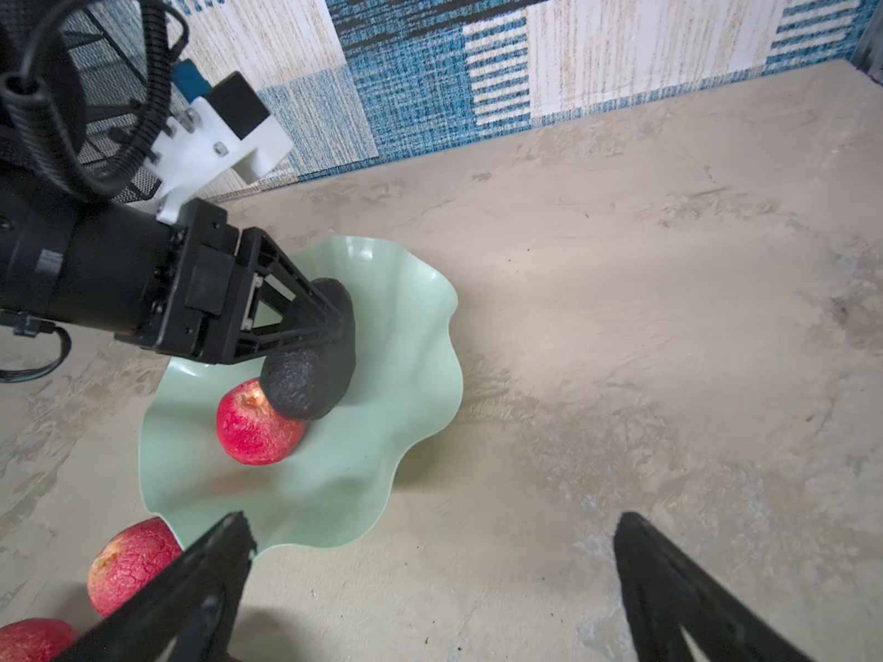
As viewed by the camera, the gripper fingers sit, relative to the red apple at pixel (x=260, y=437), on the right.
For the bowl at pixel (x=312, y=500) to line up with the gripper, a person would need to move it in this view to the right.
